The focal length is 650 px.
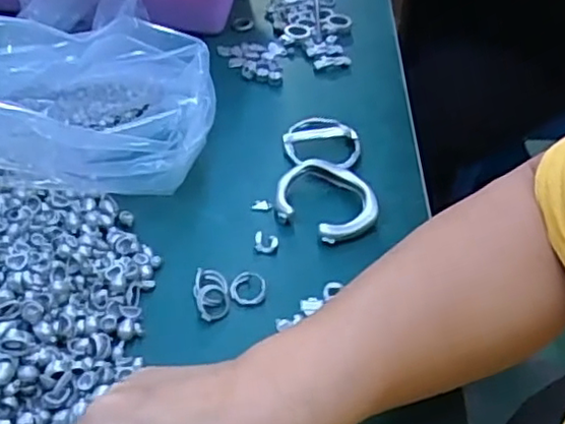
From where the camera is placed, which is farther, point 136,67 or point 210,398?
point 136,67

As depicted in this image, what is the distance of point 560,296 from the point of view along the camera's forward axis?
316 millimetres

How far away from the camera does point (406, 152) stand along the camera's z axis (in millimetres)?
509

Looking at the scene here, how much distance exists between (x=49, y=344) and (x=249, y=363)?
12.5 centimetres

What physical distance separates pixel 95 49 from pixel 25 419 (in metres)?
0.26

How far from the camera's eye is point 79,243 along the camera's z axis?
0.39 meters

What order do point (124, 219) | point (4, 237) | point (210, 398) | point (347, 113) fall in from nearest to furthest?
1. point (210, 398)
2. point (4, 237)
3. point (124, 219)
4. point (347, 113)

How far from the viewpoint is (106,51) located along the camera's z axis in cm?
45.5

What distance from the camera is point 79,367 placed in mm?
335

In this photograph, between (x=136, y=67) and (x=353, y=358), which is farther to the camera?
(x=136, y=67)

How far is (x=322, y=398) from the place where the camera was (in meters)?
0.27

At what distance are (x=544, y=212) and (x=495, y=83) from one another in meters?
0.58

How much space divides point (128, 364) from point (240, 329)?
6.7 cm

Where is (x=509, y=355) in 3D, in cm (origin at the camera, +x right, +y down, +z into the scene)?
(11.1, 7.0, 31.7)

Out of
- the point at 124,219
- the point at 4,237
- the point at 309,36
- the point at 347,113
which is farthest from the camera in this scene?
the point at 309,36

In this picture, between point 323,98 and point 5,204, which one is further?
point 323,98

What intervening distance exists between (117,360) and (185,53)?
0.21 meters

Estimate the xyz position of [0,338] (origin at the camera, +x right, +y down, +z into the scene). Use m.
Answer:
(-0.144, 0.064, 0.329)

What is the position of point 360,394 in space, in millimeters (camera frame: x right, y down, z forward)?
(33, 77, 275)

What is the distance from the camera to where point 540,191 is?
1.030 feet

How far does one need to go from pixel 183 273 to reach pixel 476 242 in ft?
0.60

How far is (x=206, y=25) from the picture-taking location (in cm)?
60.5

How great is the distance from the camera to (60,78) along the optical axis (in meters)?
0.46
